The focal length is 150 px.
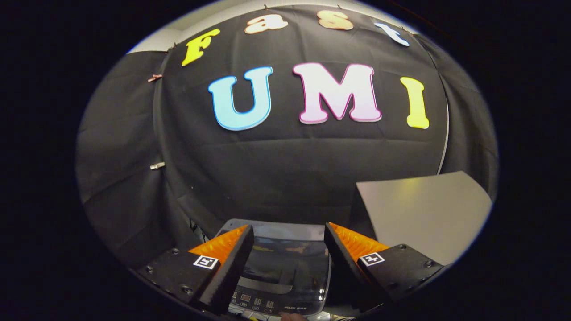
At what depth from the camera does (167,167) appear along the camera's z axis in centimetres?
68.6

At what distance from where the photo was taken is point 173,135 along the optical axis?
62.8cm

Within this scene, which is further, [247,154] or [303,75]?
[247,154]

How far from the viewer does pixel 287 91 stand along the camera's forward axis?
500 mm

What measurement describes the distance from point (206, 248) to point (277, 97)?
22.73 inches

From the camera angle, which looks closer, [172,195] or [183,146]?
[183,146]

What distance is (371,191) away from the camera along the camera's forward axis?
9.16 inches

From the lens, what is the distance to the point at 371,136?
52.0cm

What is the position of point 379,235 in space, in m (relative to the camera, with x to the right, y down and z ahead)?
(0.115, 0.101, 0.141)

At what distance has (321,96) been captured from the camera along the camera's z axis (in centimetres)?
49.3

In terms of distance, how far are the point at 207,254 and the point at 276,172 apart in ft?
1.854

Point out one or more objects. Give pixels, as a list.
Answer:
- washing machine lid (285, 256)
- control panel (267, 304)

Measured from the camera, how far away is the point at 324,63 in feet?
1.407

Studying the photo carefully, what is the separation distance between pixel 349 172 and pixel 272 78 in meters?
0.557

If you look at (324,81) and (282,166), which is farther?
(282,166)

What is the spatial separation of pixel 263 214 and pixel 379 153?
675mm

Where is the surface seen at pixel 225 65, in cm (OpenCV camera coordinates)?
(-29.2, -53.6, 46.5)

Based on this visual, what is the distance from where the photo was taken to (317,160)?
595 mm
